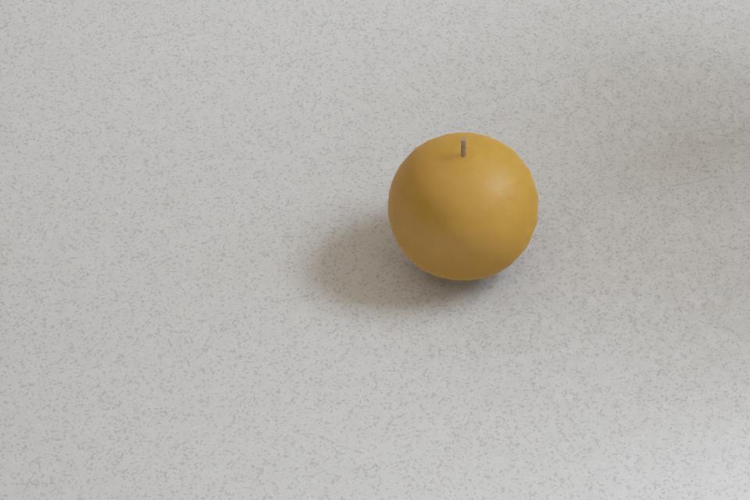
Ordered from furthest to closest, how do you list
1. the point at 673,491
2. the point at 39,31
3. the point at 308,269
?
the point at 39,31
the point at 308,269
the point at 673,491

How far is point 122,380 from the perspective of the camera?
1.248m

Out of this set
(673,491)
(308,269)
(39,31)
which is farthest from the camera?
(39,31)

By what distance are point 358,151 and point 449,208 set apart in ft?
0.394

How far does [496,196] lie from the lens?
124.8 cm

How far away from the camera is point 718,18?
142.2cm

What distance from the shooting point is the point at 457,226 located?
4.088 ft

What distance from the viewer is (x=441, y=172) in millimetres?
1251

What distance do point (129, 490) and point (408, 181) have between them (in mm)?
191

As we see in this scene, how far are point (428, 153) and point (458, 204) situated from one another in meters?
0.032

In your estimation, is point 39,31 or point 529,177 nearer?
point 529,177

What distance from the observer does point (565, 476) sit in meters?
1.203

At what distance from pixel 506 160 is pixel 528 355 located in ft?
0.293

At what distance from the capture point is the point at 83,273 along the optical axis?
1.297 m

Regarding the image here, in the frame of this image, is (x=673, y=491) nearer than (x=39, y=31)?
Yes

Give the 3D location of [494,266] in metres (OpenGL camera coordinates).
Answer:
(0.055, -0.007, -1.263)

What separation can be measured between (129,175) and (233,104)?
0.233 ft

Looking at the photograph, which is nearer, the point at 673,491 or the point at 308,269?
the point at 673,491

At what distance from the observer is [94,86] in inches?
54.80

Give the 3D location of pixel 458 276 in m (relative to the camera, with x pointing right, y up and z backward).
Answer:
(0.038, -0.012, -1.267)

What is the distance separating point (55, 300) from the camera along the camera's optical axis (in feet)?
4.215

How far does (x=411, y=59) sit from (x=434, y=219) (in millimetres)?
176

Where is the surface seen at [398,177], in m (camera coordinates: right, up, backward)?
(0.011, 0.033, -1.267)
